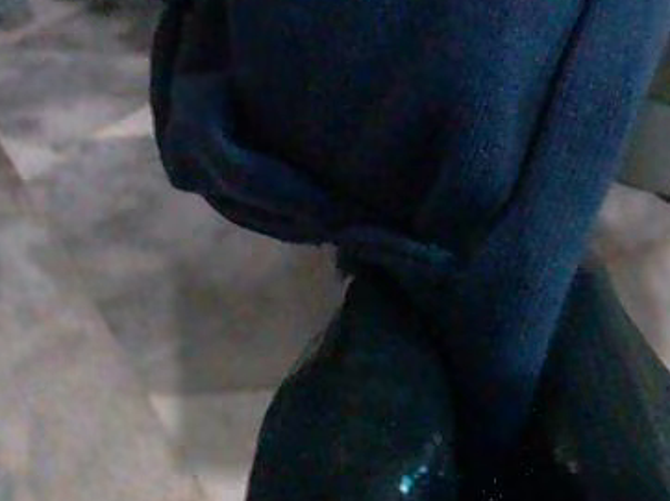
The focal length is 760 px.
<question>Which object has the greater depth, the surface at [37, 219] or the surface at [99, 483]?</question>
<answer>surface at [37, 219]</answer>
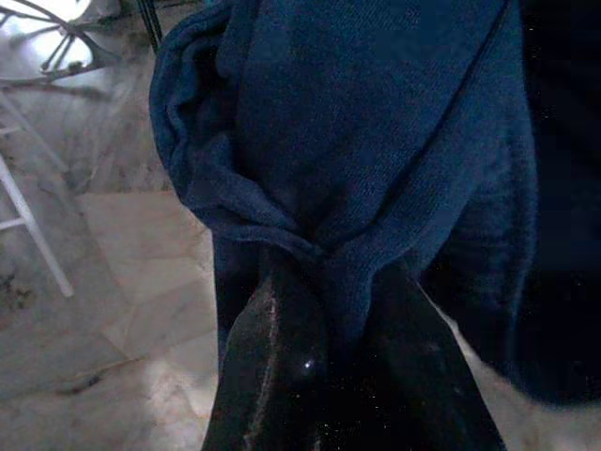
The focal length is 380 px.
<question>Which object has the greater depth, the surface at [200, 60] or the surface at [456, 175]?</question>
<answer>surface at [200, 60]</answer>
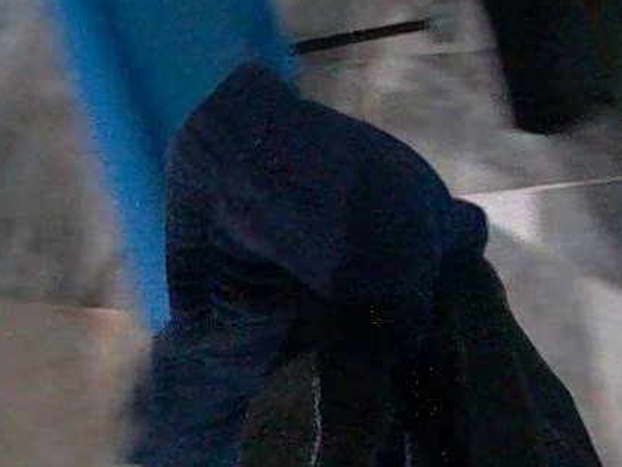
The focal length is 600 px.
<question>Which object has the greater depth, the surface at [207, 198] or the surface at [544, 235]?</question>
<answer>surface at [544, 235]</answer>
